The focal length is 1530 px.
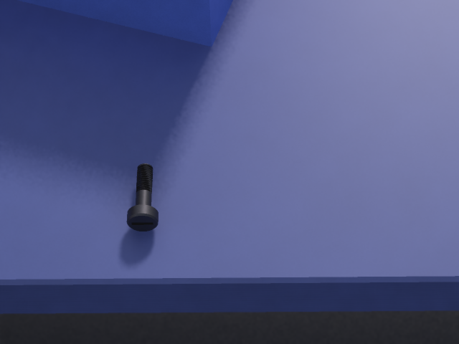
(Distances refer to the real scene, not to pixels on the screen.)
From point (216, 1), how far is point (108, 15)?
0.204ft

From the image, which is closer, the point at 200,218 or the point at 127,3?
the point at 200,218

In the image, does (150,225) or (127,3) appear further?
(127,3)

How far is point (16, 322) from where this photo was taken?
167.7 centimetres

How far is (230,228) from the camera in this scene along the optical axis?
2.432ft

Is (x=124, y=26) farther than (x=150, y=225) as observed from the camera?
Yes

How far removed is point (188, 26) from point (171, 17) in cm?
1.0

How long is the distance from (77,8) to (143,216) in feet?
0.489

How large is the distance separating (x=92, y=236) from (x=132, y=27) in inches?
5.33

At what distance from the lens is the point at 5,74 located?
803 millimetres

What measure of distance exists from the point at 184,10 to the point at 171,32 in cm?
2.2

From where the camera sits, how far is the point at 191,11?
79.4 cm

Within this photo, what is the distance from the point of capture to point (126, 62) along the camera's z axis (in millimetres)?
806

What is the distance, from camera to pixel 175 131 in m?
0.777

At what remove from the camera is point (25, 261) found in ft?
2.403

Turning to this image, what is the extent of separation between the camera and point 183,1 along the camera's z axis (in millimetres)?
789

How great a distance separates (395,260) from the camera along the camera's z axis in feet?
2.388

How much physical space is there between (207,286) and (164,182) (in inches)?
2.46

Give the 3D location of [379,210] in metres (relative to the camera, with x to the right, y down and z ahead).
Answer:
(0.073, 0.019, 0.745)

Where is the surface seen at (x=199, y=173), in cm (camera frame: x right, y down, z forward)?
(-1.5, 0.1, 76.1)

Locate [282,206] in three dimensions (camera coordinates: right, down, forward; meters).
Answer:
(0.026, 0.017, 0.748)
